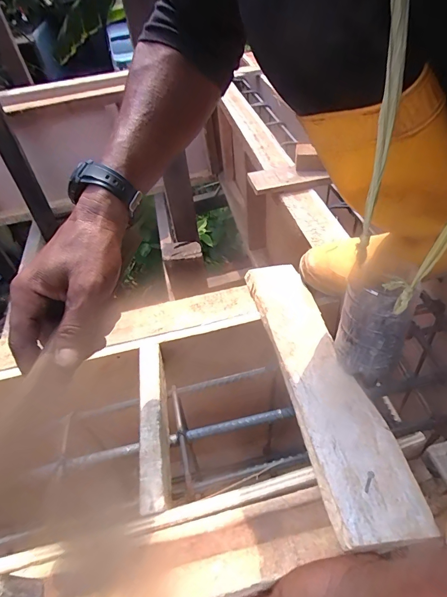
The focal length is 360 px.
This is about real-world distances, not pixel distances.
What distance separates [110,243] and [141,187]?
66 mm

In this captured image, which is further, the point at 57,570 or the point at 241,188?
the point at 241,188

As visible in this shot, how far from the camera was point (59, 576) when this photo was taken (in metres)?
0.311

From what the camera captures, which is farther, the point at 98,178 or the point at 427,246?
the point at 427,246

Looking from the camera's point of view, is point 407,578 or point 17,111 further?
point 17,111

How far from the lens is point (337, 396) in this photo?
377mm

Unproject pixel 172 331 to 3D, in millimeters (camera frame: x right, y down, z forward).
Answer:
(-69, 44, 489)

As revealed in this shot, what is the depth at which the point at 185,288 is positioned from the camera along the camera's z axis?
595 mm

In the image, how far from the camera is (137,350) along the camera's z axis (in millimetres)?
472

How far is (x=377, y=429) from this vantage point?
351 mm

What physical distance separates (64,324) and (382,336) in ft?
0.922

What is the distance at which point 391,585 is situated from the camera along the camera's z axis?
237mm

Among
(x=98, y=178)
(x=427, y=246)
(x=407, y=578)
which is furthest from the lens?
(x=427, y=246)

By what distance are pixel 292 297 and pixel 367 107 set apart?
0.809ft

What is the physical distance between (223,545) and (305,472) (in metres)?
0.098

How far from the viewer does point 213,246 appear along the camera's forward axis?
2.706m

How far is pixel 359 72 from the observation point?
0.266 meters

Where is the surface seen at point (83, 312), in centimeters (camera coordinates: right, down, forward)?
(-10.5, 1.1, 26.8)

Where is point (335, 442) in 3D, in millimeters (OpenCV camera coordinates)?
(108, 138, 346)

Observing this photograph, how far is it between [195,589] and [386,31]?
44.4cm

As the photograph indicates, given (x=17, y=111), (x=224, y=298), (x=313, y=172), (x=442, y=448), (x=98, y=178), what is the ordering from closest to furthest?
(x=98, y=178), (x=442, y=448), (x=224, y=298), (x=313, y=172), (x=17, y=111)

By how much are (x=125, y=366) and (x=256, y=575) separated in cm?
27.7

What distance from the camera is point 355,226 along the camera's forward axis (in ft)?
2.434
